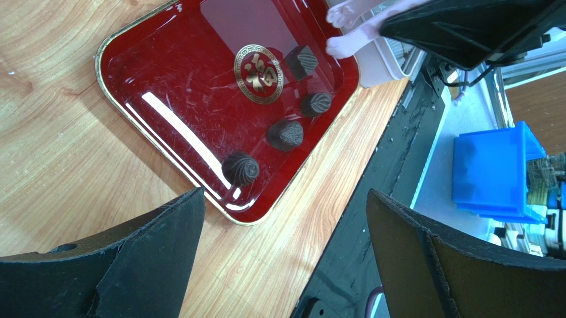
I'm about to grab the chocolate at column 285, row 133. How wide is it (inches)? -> ~1.3 inches
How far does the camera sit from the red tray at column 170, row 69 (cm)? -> ~21.2 centimetres
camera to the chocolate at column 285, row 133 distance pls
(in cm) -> ~26.2 centimetres
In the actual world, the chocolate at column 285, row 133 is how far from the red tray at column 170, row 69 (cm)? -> ~10.8 centimetres
